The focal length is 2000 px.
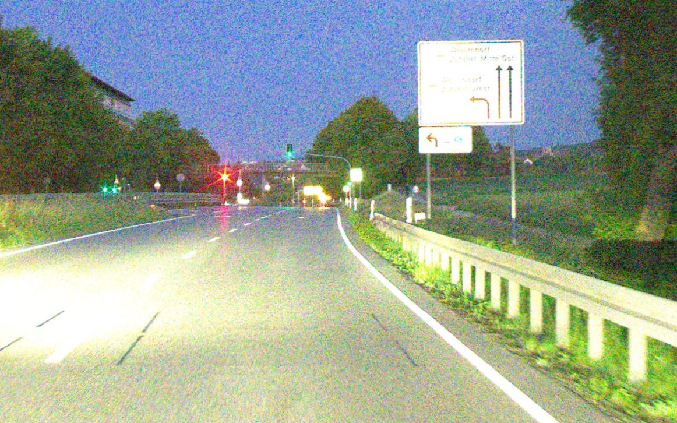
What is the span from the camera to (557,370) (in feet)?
53.5

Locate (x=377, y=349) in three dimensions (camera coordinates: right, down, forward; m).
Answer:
(0.35, 1.22, 17.84)

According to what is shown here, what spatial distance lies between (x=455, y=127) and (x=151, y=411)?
3541cm

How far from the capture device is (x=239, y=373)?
15.7 m

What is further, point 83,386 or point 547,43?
point 547,43

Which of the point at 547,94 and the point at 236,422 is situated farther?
the point at 547,94

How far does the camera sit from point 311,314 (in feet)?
73.5

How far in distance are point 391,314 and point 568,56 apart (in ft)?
86.1

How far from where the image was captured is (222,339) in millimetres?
18821

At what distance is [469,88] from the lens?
157 ft

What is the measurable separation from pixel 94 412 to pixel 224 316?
886 cm

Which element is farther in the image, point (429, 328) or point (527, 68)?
point (527, 68)

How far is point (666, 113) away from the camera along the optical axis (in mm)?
27865

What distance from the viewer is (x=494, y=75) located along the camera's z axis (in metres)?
47.9

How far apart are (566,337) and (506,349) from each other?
2.66 m

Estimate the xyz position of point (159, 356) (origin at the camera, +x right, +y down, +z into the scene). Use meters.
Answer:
(-1.52, 1.23, 16.93)

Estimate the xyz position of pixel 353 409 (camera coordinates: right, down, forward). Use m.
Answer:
(0.10, 1.31, 13.26)

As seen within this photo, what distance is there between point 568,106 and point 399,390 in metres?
33.6

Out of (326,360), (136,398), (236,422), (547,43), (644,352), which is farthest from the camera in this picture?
(547,43)

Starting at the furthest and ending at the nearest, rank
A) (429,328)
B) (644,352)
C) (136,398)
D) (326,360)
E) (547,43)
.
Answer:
(547,43)
(429,328)
(644,352)
(326,360)
(136,398)

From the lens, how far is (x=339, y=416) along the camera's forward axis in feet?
42.4

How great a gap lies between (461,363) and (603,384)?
1.57 m

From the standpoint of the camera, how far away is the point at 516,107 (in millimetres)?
47886
